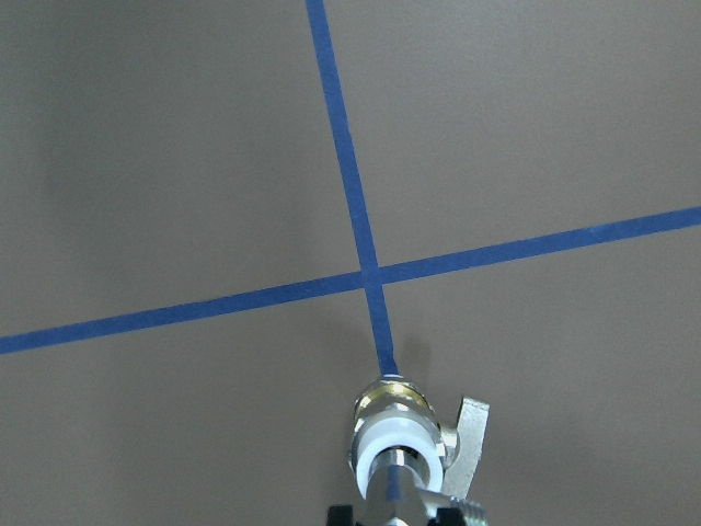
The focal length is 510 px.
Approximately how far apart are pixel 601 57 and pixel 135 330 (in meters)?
0.30

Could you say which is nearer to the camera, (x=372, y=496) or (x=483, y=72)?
(x=372, y=496)

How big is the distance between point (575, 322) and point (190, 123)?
0.24m

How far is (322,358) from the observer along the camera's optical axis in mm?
288

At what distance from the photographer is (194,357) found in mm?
293

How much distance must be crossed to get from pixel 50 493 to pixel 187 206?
7.55 inches

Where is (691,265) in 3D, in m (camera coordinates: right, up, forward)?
(0.184, -0.003, 0.272)

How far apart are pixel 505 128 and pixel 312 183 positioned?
0.11 metres

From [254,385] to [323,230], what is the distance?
0.10 metres

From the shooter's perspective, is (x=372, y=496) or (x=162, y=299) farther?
(x=162, y=299)

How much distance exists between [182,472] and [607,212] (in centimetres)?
28.3

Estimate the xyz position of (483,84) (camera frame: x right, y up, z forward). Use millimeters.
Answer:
(73, 97, 278)

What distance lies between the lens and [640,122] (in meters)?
0.27

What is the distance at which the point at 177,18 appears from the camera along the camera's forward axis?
0.29 metres

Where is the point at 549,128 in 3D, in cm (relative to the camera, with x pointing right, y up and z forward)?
(10.9, 7.2, 27.6)

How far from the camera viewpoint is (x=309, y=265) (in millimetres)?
287

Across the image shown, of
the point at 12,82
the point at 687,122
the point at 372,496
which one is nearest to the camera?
the point at 372,496

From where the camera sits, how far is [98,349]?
298 mm

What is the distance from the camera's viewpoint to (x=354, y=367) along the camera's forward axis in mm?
287

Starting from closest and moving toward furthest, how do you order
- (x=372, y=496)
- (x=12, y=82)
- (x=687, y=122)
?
(x=372, y=496)
(x=687, y=122)
(x=12, y=82)

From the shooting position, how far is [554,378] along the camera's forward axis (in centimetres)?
27.9

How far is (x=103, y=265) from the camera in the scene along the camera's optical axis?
0.971ft

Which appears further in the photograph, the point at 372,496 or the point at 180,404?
the point at 180,404
